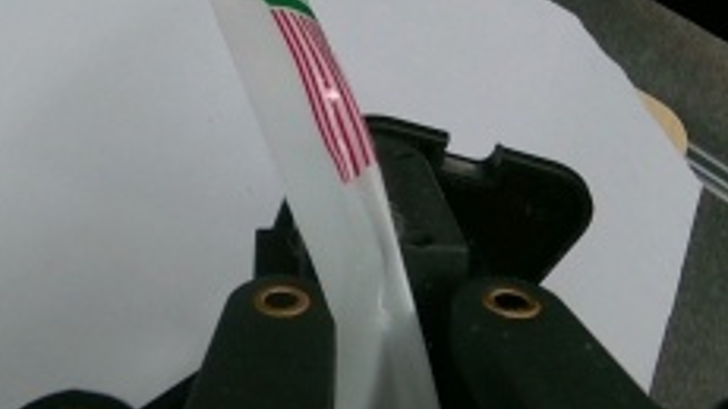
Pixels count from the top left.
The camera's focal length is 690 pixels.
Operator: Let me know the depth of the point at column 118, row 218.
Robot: ~0.29 meters
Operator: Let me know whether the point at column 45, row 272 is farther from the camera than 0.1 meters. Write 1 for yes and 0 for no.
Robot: 1
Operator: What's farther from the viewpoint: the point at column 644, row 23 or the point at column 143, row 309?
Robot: the point at column 644, row 23
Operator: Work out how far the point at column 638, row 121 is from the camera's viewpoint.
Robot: ~0.41 meters
